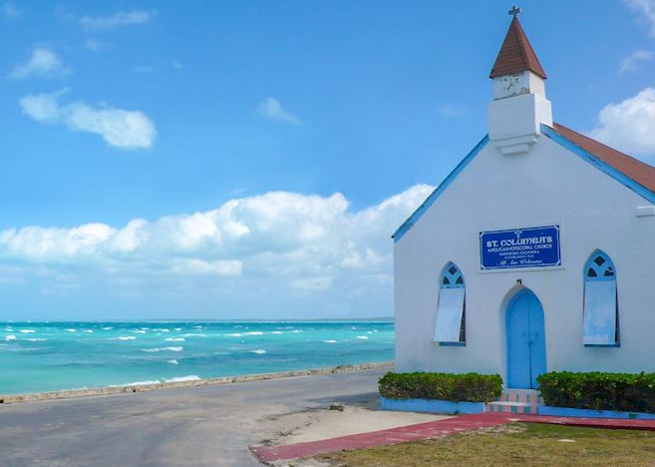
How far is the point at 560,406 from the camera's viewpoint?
16000 mm

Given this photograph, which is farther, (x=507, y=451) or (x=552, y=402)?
(x=552, y=402)

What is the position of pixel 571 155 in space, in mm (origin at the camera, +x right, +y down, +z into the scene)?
(6033, -1932, 17370)

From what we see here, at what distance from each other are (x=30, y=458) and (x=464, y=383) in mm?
9869

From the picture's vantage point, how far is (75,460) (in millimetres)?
12007

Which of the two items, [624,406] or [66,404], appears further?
[66,404]

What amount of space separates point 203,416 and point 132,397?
19.7ft

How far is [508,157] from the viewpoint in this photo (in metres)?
18.4

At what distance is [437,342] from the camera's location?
62.8ft

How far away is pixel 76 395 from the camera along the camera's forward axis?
23617mm

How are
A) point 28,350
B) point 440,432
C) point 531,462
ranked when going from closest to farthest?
point 531,462, point 440,432, point 28,350

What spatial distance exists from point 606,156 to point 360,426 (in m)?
9.73

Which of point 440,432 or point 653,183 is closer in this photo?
point 440,432

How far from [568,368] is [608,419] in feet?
6.62

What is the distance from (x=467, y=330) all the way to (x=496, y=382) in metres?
1.77

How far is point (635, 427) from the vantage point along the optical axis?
1408 centimetres

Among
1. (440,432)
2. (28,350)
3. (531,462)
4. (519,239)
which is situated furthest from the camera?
(28,350)

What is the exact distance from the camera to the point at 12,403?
21331 millimetres

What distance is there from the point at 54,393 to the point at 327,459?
46.7 ft

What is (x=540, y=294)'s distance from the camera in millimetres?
17432

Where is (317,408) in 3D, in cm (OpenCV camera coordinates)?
(-27, 479, 1933)

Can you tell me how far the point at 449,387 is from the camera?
1755 cm

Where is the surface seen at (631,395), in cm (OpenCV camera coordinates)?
(652, 348, 1509)
